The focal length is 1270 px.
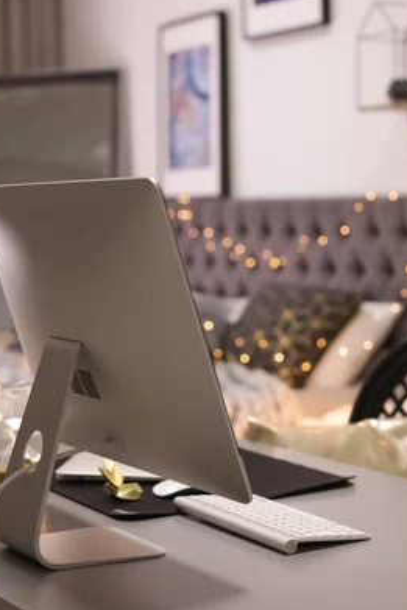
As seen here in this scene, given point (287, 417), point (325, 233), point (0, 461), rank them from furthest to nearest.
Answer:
1. point (325, 233)
2. point (287, 417)
3. point (0, 461)

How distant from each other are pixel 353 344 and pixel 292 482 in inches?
82.2

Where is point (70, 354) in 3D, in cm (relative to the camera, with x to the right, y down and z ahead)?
(-15, 6, 149)

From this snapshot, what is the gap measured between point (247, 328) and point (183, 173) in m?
1.24

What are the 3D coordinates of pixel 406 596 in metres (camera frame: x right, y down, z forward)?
(0.20, 0.29, 1.29)

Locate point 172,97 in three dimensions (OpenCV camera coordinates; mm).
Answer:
(-130, -862, 5253)

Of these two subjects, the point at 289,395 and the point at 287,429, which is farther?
the point at 289,395

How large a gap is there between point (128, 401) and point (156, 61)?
414 centimetres

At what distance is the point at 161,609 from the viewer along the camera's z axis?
4.19ft

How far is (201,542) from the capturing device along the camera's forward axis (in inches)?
60.0

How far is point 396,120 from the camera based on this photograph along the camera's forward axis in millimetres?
4004

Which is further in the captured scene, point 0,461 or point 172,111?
point 172,111

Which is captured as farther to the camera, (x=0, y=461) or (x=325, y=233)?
(x=325, y=233)

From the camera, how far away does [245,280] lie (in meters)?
4.64

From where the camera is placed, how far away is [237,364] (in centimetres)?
405

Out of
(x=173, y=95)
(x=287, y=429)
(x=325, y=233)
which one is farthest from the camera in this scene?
(x=173, y=95)

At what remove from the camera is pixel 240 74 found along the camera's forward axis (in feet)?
15.8

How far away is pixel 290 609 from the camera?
1258mm

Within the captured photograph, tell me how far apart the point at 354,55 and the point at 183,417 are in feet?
9.93

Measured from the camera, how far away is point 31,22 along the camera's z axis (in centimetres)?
624

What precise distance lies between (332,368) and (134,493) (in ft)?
7.04

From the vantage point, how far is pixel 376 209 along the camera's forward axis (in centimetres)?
394

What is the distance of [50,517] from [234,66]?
11.2 ft
